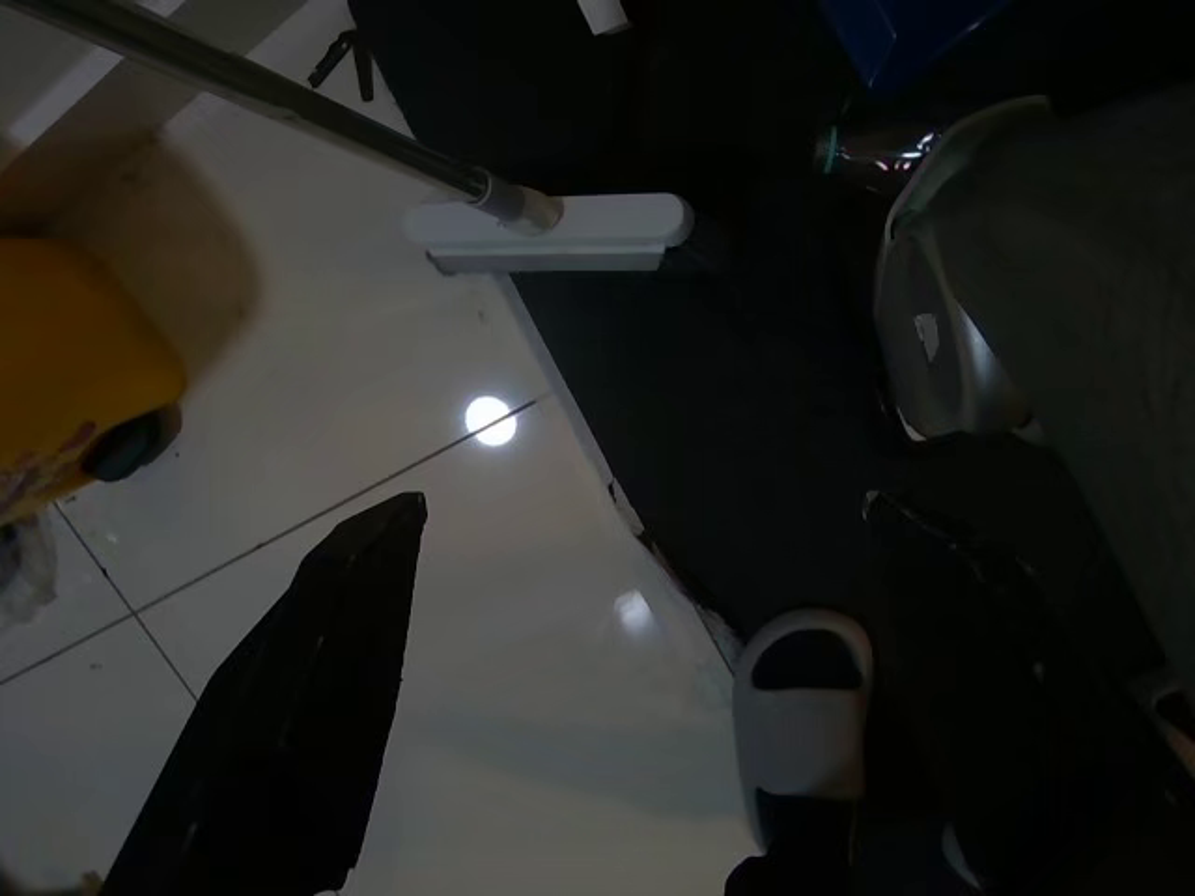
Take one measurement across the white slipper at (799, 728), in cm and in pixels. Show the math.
True size ≈ 9.8 cm
Edge pixels: (736, 728), (863, 728)
Size in pixels = 863 − 736 = 127 px
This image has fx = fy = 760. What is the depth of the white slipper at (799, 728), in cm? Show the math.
Distance from the camera = focal length × true size ÷ size in pixels = 760 × 9.8 ÷ 127 = 58.6 cm
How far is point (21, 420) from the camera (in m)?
0.567
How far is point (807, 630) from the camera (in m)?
0.610
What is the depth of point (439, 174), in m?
0.362
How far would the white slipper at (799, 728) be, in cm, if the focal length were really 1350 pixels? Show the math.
Distance from the camera = focal length × true size ÷ size in pixels = 1350 × 9.8 ÷ 127 = 104.2 cm
